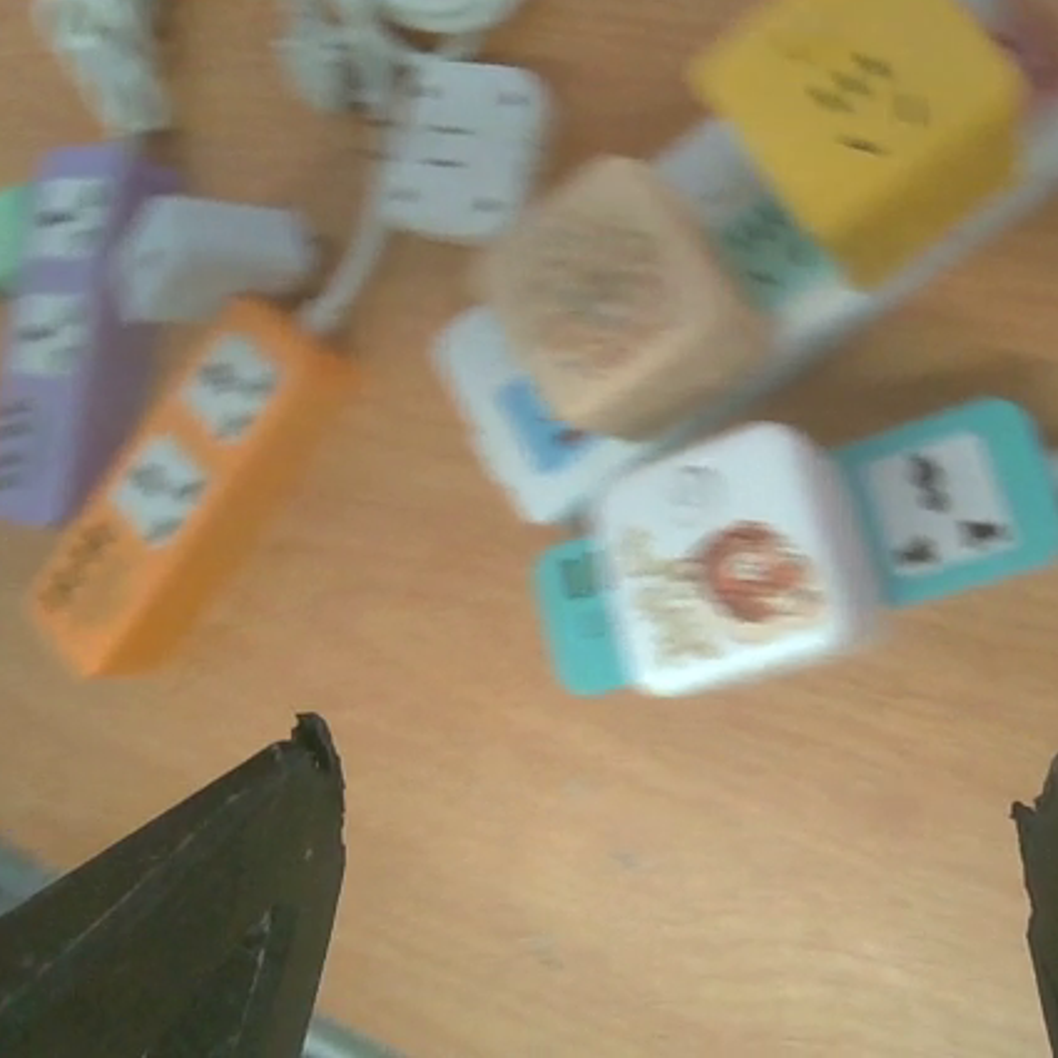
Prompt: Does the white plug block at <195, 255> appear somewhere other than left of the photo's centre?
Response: No.

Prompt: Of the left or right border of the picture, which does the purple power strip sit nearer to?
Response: Left.

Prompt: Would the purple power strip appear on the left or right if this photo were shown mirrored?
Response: Right.

